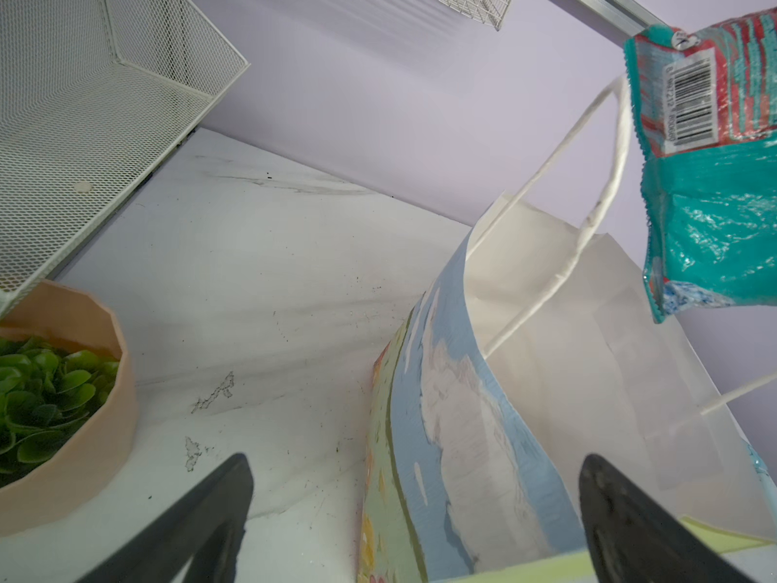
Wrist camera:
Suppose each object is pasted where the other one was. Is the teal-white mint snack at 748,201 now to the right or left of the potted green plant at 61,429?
Left
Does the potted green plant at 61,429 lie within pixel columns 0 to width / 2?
Yes
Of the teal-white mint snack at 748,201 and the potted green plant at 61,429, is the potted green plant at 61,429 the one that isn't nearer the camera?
Yes
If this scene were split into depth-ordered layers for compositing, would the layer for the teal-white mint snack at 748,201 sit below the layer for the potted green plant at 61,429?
No
